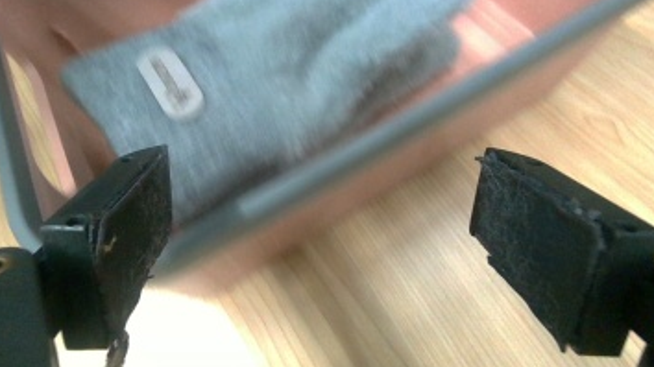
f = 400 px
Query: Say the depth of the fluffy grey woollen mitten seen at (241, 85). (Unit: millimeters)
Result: roughly 160 millimeters
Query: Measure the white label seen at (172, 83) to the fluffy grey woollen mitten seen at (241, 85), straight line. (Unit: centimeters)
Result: roughly 3 centimeters
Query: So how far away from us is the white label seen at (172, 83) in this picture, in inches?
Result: roughly 6 inches
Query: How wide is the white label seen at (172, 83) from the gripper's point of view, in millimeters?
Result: roughly 17 millimeters
